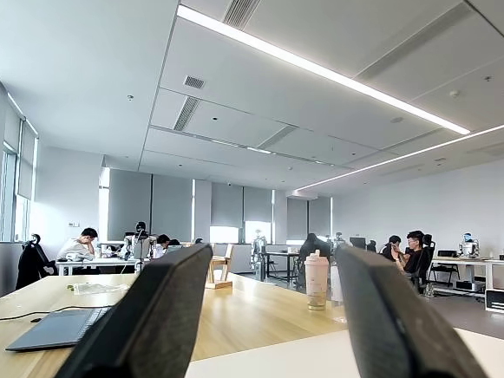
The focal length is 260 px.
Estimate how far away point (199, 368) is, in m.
0.410
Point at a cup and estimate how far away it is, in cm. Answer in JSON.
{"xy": [317, 264], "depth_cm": 76.1}
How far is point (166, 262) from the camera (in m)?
0.071
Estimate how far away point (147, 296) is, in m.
0.063
